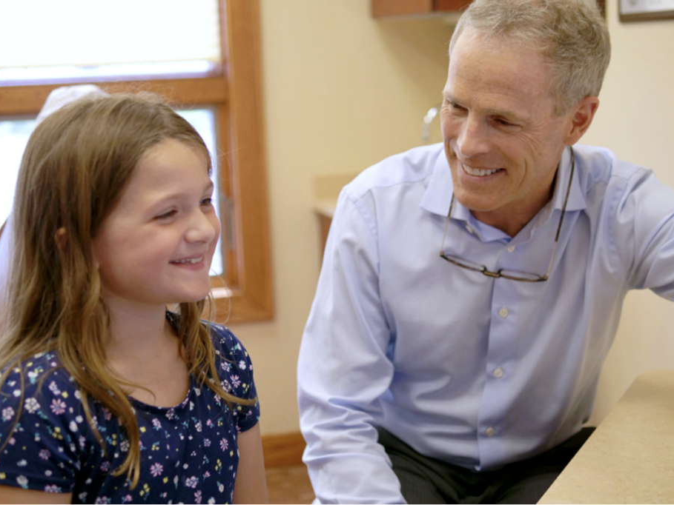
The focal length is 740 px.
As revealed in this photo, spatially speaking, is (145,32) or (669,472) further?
(145,32)

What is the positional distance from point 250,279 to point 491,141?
1591mm

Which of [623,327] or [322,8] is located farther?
[322,8]

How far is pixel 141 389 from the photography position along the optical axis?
885 millimetres

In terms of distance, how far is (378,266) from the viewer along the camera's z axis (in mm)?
1422

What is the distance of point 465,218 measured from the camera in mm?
1400

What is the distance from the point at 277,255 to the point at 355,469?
63.1 inches

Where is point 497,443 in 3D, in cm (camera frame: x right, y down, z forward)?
(30, 36, 141)

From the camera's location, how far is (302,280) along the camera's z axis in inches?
111

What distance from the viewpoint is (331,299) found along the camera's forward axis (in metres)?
1.40

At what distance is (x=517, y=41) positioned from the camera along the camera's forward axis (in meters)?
1.26

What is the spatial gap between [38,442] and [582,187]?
3.56ft

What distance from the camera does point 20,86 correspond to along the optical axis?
248 centimetres

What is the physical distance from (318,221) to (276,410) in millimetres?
739

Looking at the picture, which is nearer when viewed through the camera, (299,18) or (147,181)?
(147,181)

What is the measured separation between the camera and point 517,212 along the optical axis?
4.73ft

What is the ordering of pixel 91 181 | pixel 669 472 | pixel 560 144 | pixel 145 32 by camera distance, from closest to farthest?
pixel 91 181, pixel 669 472, pixel 560 144, pixel 145 32

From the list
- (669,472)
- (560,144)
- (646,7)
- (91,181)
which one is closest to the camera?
(91,181)

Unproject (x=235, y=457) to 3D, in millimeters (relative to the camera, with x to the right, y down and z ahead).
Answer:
(-135, 272, 983)

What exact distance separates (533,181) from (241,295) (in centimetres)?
158

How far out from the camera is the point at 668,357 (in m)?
1.90

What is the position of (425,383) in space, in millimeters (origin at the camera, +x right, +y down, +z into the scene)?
(171, 255, 1445)

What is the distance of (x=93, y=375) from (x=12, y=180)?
1974 millimetres
